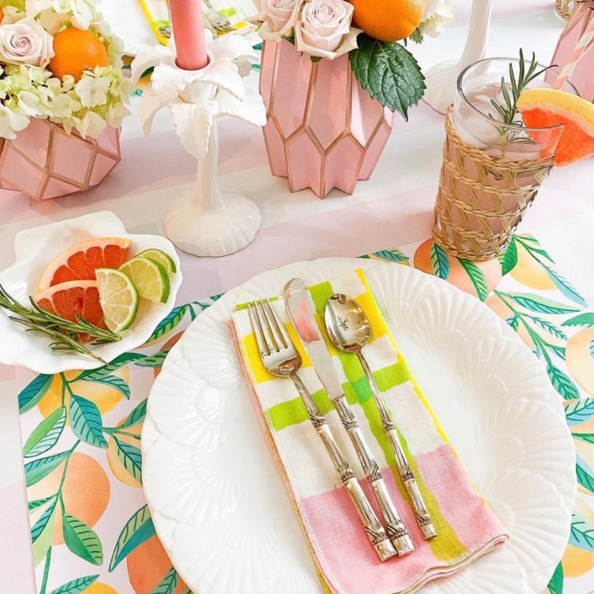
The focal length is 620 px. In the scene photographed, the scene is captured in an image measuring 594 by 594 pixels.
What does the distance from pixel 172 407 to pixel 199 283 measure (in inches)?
8.5

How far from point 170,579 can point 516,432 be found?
0.34m

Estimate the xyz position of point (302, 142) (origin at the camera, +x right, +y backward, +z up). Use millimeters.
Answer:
(7, -816, 204)

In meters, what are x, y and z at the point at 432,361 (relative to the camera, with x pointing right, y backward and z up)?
(0.14, -0.65, -0.07)

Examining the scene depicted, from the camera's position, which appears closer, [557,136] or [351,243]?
[557,136]

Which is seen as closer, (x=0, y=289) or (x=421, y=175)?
(x=0, y=289)

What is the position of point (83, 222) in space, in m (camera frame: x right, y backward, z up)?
(-0.25, -0.73, 0.09)

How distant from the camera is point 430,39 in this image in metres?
1.09

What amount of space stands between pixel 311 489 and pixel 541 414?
226 mm

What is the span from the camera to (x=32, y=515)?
1.89ft

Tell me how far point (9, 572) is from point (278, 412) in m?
0.28

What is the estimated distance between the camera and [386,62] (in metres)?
0.70

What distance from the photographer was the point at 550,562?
0.49 metres

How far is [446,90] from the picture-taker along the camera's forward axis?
97cm

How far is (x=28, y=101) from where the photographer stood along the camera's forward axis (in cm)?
70

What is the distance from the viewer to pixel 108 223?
0.73 meters

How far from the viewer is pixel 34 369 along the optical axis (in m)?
0.61

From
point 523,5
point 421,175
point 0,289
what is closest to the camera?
point 0,289

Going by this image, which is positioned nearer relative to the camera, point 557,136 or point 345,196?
point 557,136

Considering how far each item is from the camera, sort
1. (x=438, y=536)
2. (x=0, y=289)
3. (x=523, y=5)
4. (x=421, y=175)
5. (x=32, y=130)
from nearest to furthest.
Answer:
(x=438, y=536), (x=0, y=289), (x=32, y=130), (x=421, y=175), (x=523, y=5)

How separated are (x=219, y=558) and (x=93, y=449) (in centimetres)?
19

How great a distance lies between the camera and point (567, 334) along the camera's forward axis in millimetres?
706

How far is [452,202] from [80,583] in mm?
557
